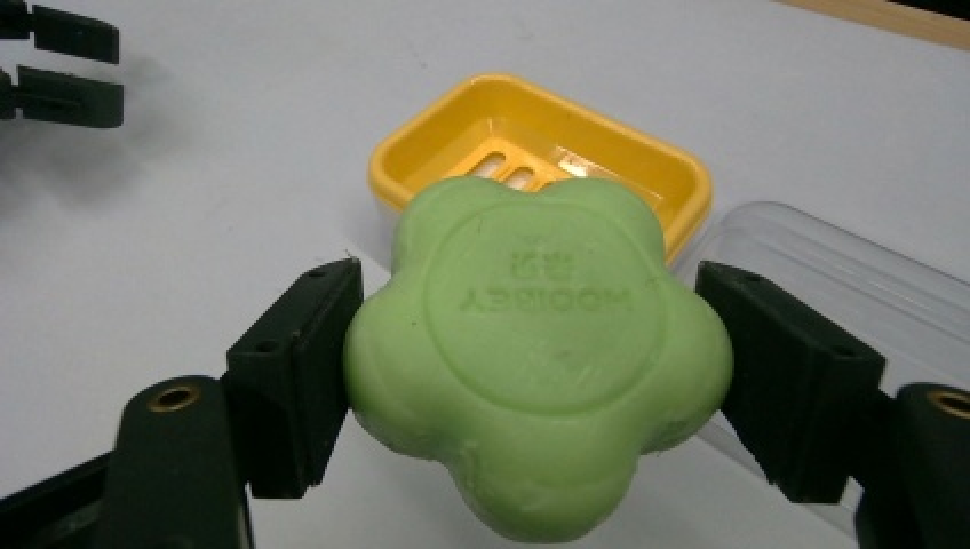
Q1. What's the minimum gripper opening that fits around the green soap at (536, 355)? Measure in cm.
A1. roughly 5.2 centimeters

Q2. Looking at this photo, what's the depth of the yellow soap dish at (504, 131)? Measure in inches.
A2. roughly 10.2 inches

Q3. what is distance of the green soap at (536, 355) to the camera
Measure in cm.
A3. roughly 6.8 centimeters

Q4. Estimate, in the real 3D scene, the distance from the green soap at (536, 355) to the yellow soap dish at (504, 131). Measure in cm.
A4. roughly 20.8 centimeters

